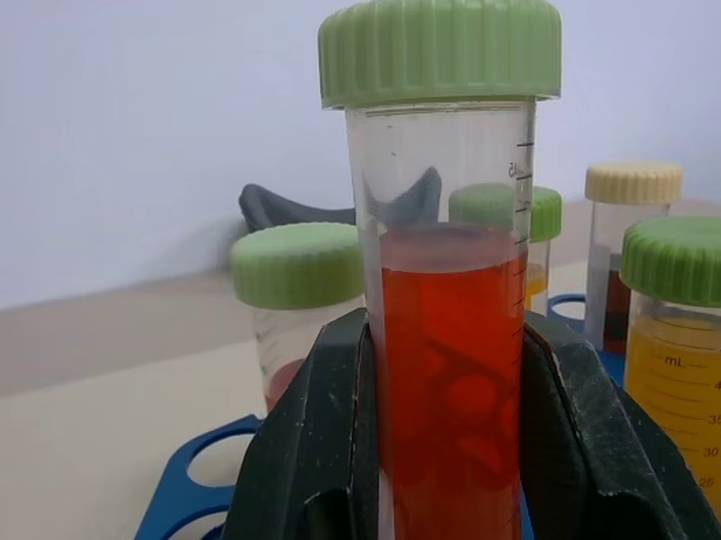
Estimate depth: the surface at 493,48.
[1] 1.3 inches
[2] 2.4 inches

[2]

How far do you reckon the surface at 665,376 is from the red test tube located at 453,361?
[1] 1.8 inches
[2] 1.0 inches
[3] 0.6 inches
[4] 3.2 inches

[4]

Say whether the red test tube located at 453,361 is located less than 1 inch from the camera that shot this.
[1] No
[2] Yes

[1]

